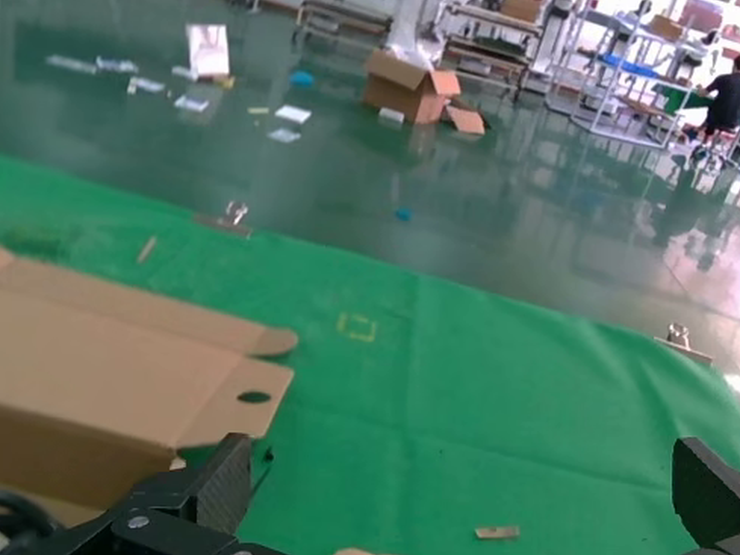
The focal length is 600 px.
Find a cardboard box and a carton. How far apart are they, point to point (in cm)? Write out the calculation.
Cardboard box: at (401, 86), depth ≈ 453.7 cm
Carton: at (522, 8), depth ≈ 698.7 cm
Offset in the image plane ≈ 191.8 cm
Depth offset = 698.7 - 453.7 = 245.0 cm
Total distance = sqrt(offset in the image plane^2 + depth offset^2) = sqrt(191.8^2 + 245.0^2) = 311.1 cm
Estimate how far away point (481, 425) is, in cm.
52.2
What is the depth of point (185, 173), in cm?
293.4
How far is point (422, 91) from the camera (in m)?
4.488
